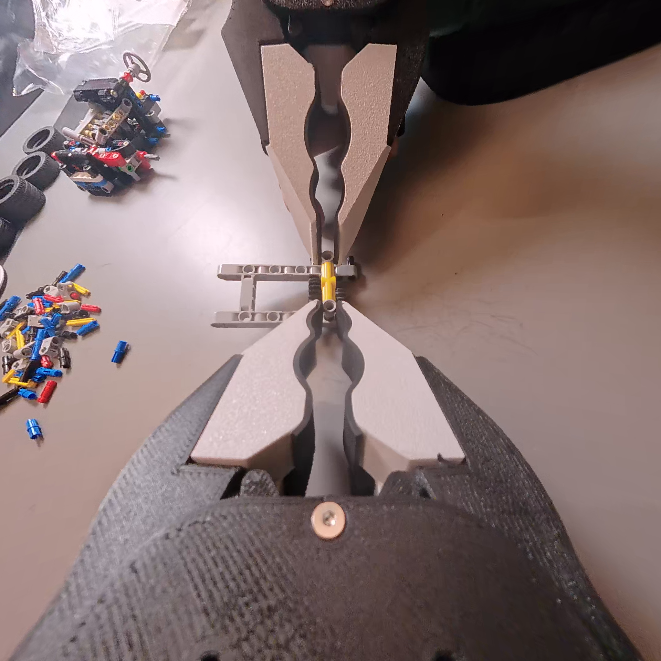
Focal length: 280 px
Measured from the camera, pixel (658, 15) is 192 mm away.
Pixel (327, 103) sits 167 mm from the camera.
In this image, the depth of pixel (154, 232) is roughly 239 mm.
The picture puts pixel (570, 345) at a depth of 143 mm.
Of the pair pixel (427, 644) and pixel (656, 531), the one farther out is pixel (656, 531).
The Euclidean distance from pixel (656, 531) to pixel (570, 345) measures 80 mm.
